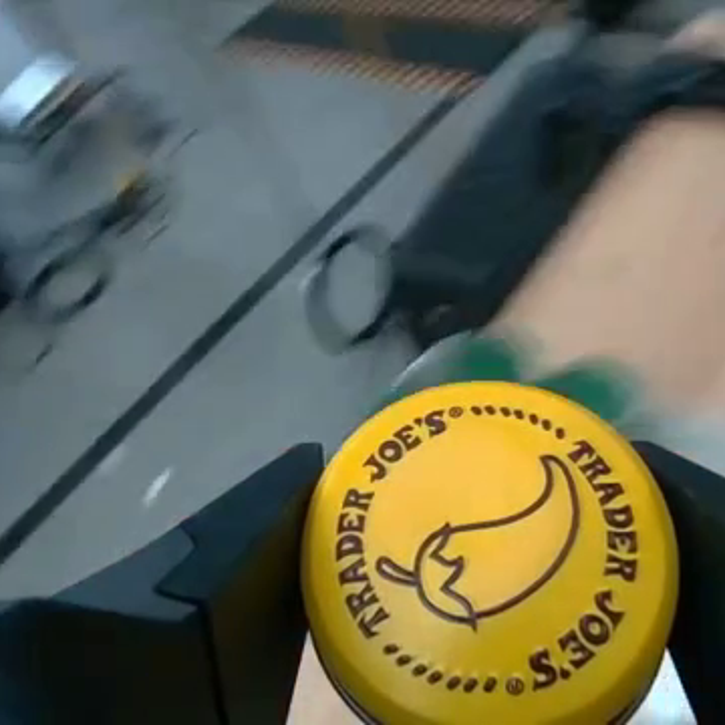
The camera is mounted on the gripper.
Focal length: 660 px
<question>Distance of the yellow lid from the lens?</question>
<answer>Around 0.078 m.</answer>
